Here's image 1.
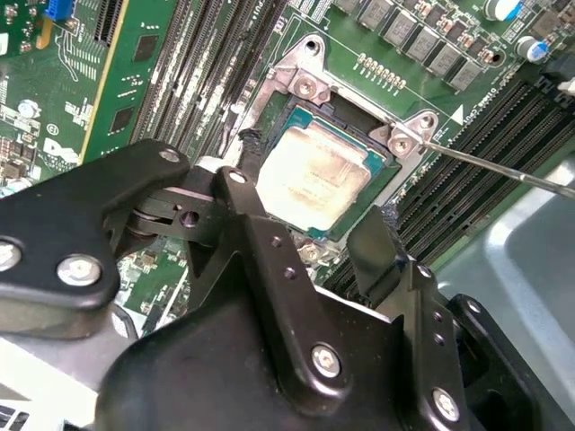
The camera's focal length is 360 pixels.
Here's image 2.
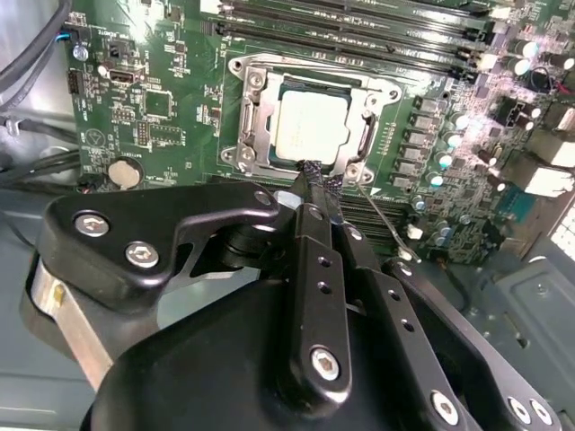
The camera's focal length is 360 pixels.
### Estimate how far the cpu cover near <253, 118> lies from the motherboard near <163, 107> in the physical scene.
0.056 m.

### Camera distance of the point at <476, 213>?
0.259 m.

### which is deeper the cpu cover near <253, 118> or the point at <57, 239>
The cpu cover near <253, 118>.

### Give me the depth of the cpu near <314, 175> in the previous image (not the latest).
0.155 m.

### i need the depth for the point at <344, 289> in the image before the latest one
0.198 m.

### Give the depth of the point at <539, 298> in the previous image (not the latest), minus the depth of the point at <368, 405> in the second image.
0.075 m.

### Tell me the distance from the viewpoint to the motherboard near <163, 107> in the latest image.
0.216 m.

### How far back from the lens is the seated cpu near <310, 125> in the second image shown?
0.214 m.

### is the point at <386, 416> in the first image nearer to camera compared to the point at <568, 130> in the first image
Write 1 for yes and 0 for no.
1

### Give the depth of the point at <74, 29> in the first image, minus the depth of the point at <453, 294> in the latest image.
-0.114 m.

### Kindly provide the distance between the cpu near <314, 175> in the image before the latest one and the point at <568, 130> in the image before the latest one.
0.105 m.

